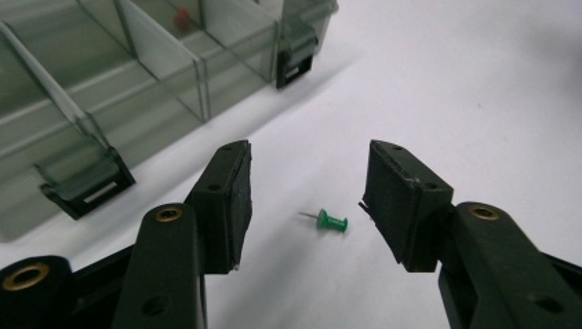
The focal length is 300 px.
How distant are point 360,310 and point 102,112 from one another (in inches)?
4.88

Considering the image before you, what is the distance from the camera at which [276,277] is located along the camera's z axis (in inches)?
4.87

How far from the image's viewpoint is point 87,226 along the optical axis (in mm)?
123

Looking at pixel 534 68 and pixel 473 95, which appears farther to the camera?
pixel 534 68

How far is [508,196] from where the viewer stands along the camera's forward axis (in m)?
0.166

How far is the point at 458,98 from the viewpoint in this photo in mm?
203

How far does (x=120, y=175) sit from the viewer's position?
0.124 m

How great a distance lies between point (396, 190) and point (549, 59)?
0.271 meters

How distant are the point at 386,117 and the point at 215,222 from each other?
14.4cm

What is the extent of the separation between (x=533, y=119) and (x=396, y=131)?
0.108m

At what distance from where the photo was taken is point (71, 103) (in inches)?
4.14

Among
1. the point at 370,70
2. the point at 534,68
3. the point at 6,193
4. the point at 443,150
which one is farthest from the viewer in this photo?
the point at 534,68

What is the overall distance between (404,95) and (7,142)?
0.216 m

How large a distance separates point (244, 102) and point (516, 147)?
0.171 m

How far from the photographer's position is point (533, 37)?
260 millimetres

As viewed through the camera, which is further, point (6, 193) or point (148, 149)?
point (148, 149)

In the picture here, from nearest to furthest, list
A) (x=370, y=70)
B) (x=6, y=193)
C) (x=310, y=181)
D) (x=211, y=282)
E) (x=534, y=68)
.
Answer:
(x=6, y=193)
(x=211, y=282)
(x=310, y=181)
(x=370, y=70)
(x=534, y=68)

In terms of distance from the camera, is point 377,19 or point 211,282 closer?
point 211,282

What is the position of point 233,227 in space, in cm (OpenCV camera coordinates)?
(-1.3, 1.5, 6.9)

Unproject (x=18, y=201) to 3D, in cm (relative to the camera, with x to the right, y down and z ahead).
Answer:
(-9.3, 1.3, 10.1)

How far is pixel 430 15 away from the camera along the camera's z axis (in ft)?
0.828

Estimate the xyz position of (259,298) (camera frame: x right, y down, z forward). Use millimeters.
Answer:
(-12, 53, 119)

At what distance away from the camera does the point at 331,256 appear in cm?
13.2
